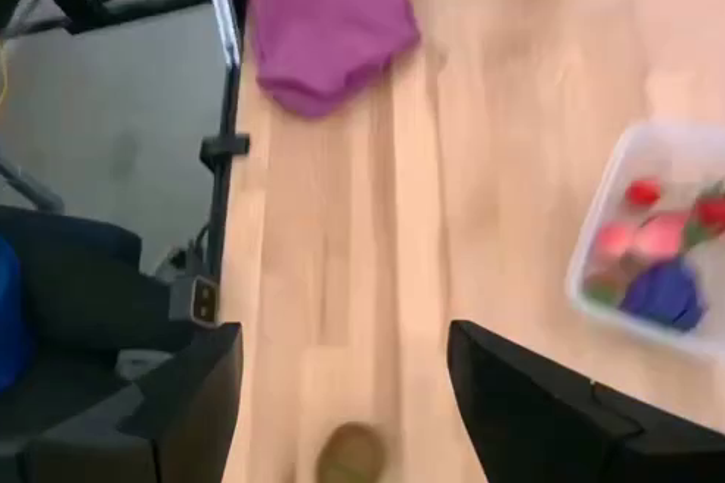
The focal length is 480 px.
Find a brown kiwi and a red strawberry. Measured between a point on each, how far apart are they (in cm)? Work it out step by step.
Brown kiwi: at (350, 463), depth ≈ 36.9 cm
Red strawberry: at (643, 191), depth ≈ 39.3 cm
Gap in the image plane ≈ 32.9 cm
Depth gap = 39.3 - 36.9 = 2.4 cm
Distance = √(gap in the image plane² + depth gap²) = √(32.9² + 2.4²) = 33.0 cm
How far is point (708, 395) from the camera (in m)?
0.35
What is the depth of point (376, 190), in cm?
48.6
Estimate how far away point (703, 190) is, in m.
0.40
